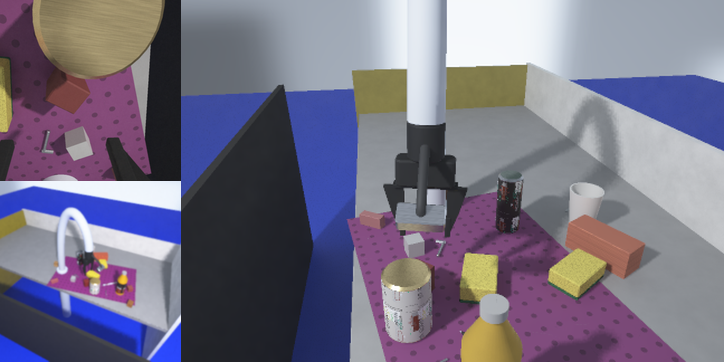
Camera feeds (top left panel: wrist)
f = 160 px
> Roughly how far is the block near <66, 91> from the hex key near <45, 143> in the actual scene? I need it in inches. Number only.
5.6
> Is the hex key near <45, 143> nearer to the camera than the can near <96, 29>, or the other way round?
can
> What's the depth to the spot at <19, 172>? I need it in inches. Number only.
11.7
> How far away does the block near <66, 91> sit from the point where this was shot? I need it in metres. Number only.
0.170
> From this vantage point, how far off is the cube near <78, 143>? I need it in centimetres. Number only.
24.1
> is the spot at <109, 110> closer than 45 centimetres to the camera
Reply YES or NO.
YES
